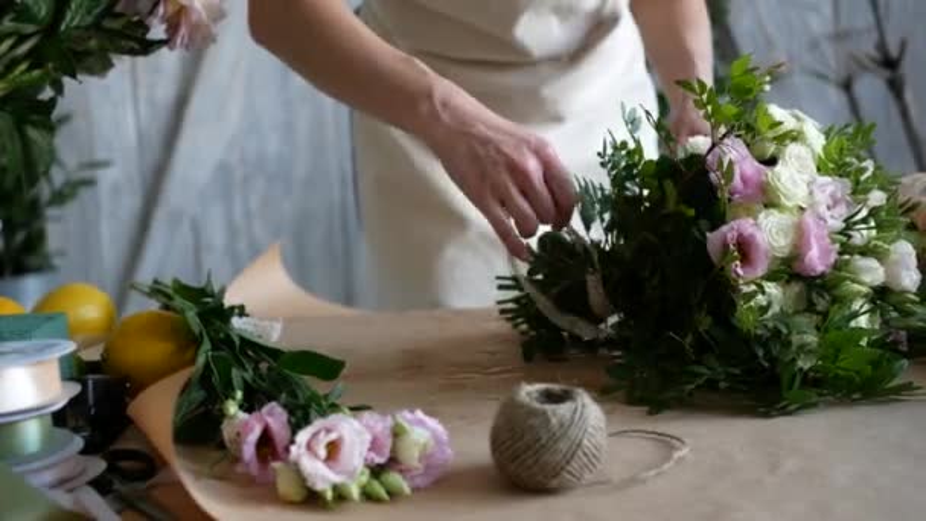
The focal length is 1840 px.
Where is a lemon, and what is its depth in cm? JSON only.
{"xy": [148, 348], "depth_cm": 145.4}
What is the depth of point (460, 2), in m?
2.046
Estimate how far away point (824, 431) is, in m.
1.332
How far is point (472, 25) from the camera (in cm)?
206.6
